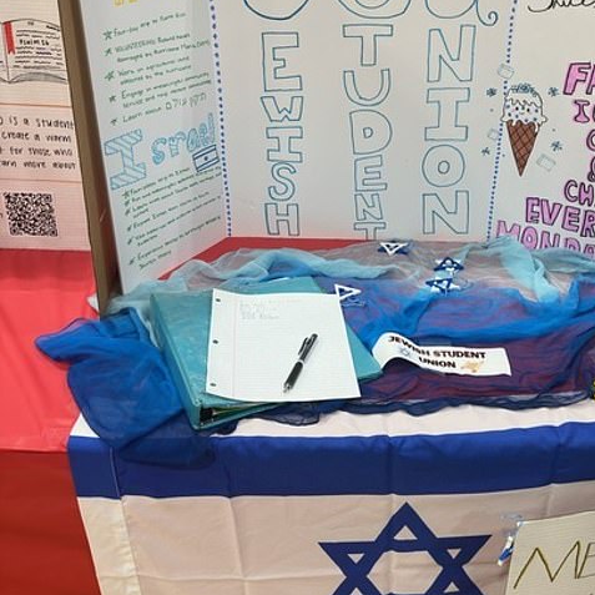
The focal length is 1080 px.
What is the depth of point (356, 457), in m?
1.55
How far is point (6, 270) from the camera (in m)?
1.91
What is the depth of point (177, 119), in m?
1.83
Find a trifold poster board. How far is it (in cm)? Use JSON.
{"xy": [373, 21], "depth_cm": 186.0}
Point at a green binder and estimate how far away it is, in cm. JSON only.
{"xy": [193, 351], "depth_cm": 163.3}
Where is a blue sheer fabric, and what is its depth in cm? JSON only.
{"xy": [387, 303], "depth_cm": 181.3}
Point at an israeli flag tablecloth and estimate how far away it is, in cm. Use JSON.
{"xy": [348, 541], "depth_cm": 163.7}
